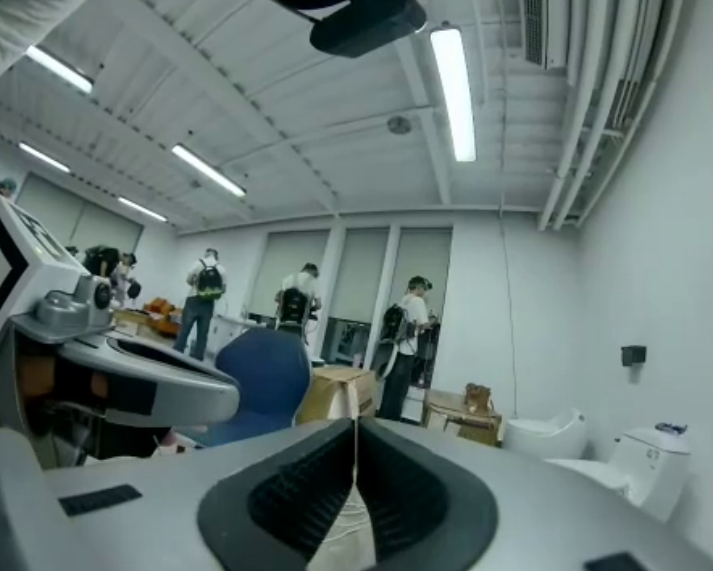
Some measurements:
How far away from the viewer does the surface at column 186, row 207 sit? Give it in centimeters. 491.8
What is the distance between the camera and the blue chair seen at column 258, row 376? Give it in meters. 1.086
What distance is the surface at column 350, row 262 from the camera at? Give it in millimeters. 3902
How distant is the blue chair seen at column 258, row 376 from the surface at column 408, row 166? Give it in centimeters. 285.1
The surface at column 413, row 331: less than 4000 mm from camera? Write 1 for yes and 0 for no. 1
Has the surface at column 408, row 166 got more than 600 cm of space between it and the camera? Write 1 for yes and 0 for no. 0
